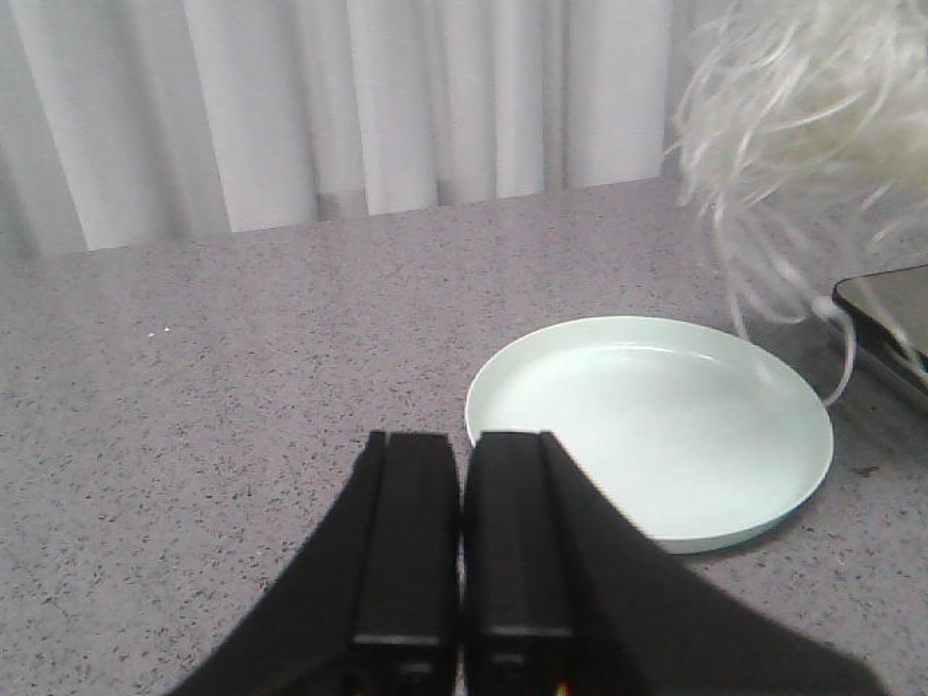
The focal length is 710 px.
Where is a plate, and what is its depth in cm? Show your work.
Position in the image: (653, 437)
Edge pixels: (515, 341), (807, 500)
Size in pixels = √((807 − 515)² + (500 − 341)²) = 332 px
Real size ≈ 18.2 cm
Depth = focal length × real size ÷ size in pixels = 710 × 18.2 ÷ 332 = 38.9 cm
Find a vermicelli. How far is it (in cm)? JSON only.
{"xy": [790, 118], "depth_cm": 26.7}
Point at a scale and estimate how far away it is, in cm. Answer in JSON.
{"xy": [888, 311], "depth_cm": 40.4}
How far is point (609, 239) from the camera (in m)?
0.61
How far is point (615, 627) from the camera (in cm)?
6.7
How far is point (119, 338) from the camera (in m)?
0.52
